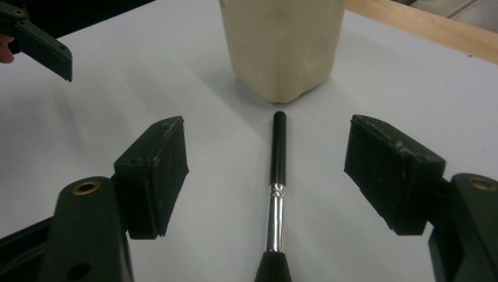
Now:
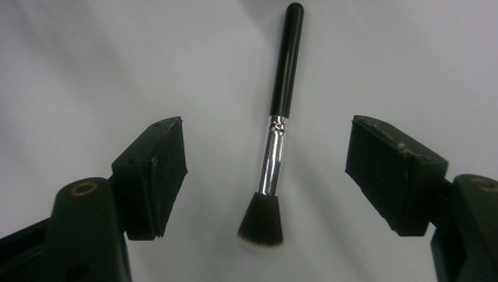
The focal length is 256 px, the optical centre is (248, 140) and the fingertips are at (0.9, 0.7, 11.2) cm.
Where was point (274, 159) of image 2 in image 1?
[277, 219]
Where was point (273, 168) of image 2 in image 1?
[277, 227]
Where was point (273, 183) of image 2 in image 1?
[279, 240]
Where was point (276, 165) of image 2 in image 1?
[279, 223]
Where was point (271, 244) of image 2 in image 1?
out of view
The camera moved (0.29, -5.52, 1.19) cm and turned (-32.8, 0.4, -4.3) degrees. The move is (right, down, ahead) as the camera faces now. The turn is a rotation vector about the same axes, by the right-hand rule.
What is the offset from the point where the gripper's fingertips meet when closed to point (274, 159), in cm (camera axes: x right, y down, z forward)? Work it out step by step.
In image 1: (277, 219)
Lens distortion: small
Without the rotation = (277, 219) rotated by (32.8, -0.4, 4.3) degrees = (275, 70)
Shift in y = 70 - 159 = -89 px
Pixels from centre = 70 - 140 = -70 px
Depth = (focal length × move down - pixels from centre × move ahead) / shift = (256 × (-5.52) - (-70) × 1.19) / (-89) = (-1413.12 - (-83.3)) / (-89) = -1329.82 / (-89) = 14.9 cm
Right of the camera = (x - centre x) × depth / focal length = (274 - 248) × 14.9 / 256 = 1.5 cm
Down from the camera = (y - centre y) × depth / focal length = (159 - 140) × 14.9 / 256 = 1.1 cm
From the fingertips = (right, down, depth) - fingertips = (1.5, 1.1, 14.9) - (0.9, 0.7, 11.2) = (0.6, 0.4, 3.7) cm
Would closing now pinch that exact spot? no
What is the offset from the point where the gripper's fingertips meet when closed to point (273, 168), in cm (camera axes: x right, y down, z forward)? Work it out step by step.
In image 1: (277, 227)
Lens distortion: small
Without the rotation = (277, 227) rotated by (32.8, -0.4, 4.3) degrees = (274, 78)
Shift in y = 78 - 168 = -90 px
Pixels from centre = 78 - 140 = -62 px
Depth = (focal length × move down - pixels from centre × move ahead) / shift = (256 × (-5.52) - (-62) × 1.19) / (-90) = (-1413.12 - (-73.78)) / (-90) = -1339.34 / (-90) = 14.9 cm
Right of the camera = (x - centre x) × depth / focal length = (273 - 248) × 14.9 / 256 = 1.5 cm
Down from the camera = (y - centre y) × depth / focal length = (168 - 140) × 14.9 / 256 = 1.6 cm
From the fingertips = (right, down, depth) - fingertips = (1.5, 1.6, 14.9) - (0.9, 0.7, 11.2) = (0.6, 0.9, 3.7) cm
Would closing now pinch that exact spot? no
